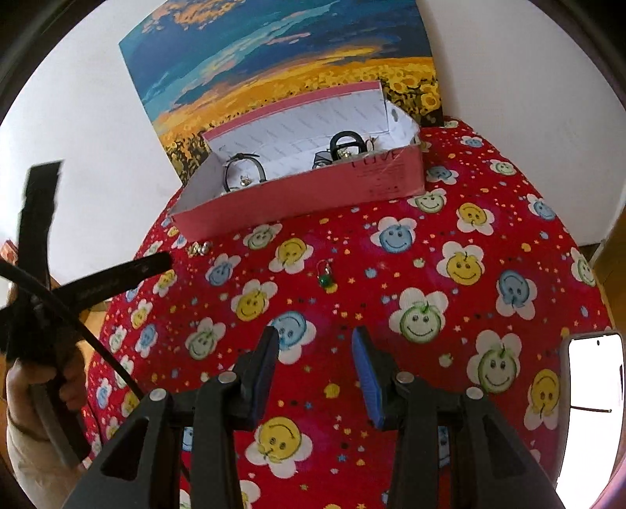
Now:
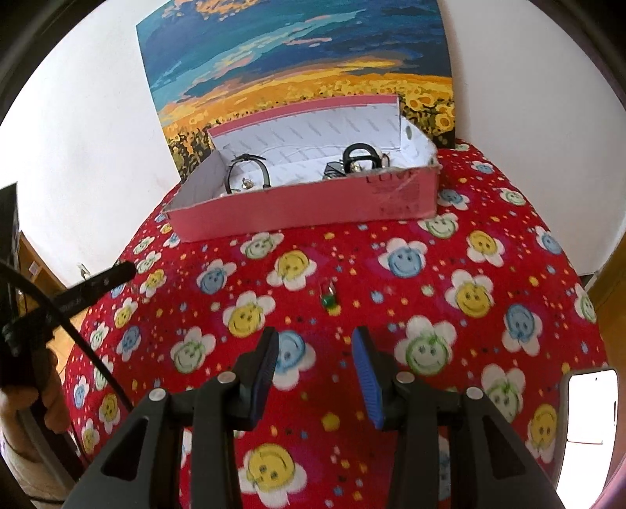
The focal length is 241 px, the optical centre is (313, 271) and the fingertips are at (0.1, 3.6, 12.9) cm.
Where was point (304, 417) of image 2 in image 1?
[308, 389]
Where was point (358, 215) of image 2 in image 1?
[350, 199]
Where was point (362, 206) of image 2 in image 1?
[352, 190]
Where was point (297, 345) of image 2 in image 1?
[299, 324]
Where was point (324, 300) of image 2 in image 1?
[322, 281]
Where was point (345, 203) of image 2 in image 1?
[336, 188]
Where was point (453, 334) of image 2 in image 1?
[445, 303]
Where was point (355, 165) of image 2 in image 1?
[343, 152]
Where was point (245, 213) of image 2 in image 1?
[244, 209]
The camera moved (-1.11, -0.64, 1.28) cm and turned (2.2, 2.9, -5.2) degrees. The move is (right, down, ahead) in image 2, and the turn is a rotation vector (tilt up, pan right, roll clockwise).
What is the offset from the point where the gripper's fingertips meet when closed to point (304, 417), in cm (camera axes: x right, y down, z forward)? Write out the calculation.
In image 1: (308, 389)
Lens distortion: significant, but it mostly cancels in the depth
Corrected for the turn = (308, 389) rotated by (-2.2, -2.9, 5.2) degrees = (284, 400)
Parallax in x = 284 - 304 = -20 px
Pixels from centre = 284 - 313 = -29 px
Depth = (focal length * move right - pixels from centre * move ahead) / parallax = (241 * (-1.11) - (-29) * 1.28) / (-20) = (-267.51 - (-37.12)) / (-20) = -230.39 / (-20) = 11.5 cm
Right of the camera: about -0.5 cm
Down from the camera: about 8.1 cm
From the fingertips = (right, down, depth) - fingertips = (-0.5, 8.1, 11.5) - (0.1, 3.6, 12.9) = (-0.6, 4.5, -1.4) cm
If I closed now, would that point be between the fingertips? no
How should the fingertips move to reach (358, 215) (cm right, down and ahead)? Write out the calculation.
In image 1: (350, 199)
Lens distortion: small
Corrected for the turn = (350, 199) rotated by (-2.2, -2.9, 5.2) degrees = (343, 212)
Parallax in x = 343 - 358 = -15 px
Pixels from centre = 343 - 313 = 30 px
Depth = (focal length * move right - pixels from centre * move ahead) / parallax = (241 * (-1.11) - 30 * 1.28) / (-15) = (-267.51 - 38.4) / (-15) = -305.91 / (-15) = 20.4 cm
Right of the camera = (x - centre x) * depth / focal length = (358 - 313) * 20.4 / 241 = 3.8 cm
Down from the camera = (y - centre y) * depth / focal length = (215 - 271) * 20.4 / 241 = -4.7 cm
From the fingertips = (right, down, depth) - fingertips = (3.8, -4.7, 20.4) - (0.1, 3.6, 12.9) = (3.7, -8.3, 7.5) cm
If I closed now, would that point be between the fingertips? no
